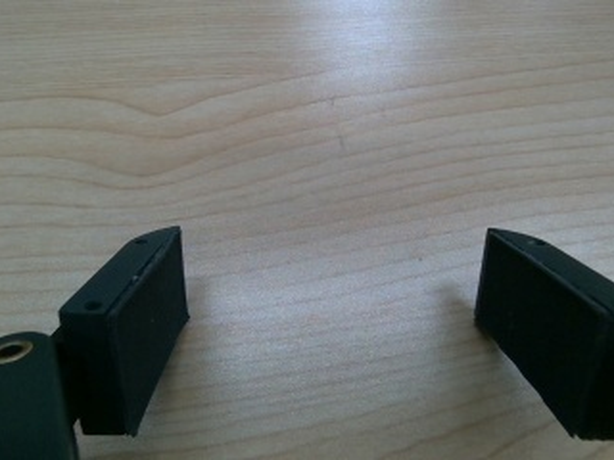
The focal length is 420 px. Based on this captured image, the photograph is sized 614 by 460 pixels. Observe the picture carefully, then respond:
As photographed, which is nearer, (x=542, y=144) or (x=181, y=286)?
(x=181, y=286)

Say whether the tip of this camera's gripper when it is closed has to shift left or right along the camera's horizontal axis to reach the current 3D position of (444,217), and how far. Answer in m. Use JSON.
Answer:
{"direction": "right", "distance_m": 0.033}

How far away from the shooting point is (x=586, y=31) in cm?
16.2

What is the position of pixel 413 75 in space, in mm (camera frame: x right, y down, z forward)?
(38, -55, 148)

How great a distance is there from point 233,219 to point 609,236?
10.6 centimetres

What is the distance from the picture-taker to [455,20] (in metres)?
0.16

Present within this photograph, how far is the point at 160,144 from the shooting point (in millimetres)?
130

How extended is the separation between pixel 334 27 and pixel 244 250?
3.93 inches

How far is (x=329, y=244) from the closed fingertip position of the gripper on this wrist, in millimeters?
4

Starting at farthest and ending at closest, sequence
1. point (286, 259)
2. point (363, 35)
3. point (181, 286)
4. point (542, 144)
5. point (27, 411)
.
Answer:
point (363, 35) → point (542, 144) → point (286, 259) → point (181, 286) → point (27, 411)

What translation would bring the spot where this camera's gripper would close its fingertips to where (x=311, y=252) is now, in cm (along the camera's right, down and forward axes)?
(-0.5, -0.2, 0.0)

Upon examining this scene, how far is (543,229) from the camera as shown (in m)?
0.12

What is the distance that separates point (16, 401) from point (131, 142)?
96mm

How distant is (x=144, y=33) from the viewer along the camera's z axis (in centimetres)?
15.7

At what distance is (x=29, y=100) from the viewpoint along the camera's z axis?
13.9 cm

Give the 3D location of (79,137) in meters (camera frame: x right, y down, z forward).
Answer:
(-0.073, -0.030, 0.131)

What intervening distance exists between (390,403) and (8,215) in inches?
4.56

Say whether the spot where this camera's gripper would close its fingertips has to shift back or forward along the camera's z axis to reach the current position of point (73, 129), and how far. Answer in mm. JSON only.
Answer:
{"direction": "forward", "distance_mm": 19}

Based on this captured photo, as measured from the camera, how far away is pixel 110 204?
12.0 centimetres

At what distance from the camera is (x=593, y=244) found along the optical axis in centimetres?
11.7

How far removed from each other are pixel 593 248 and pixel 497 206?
1.07 inches

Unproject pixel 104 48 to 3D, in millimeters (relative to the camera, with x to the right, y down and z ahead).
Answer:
(-76, -68, 152)

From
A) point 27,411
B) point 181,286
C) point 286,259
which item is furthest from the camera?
point 286,259

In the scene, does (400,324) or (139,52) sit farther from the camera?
(139,52)

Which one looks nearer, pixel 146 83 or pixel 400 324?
pixel 400 324

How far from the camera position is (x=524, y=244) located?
0.08 metres

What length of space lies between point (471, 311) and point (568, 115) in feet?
0.27
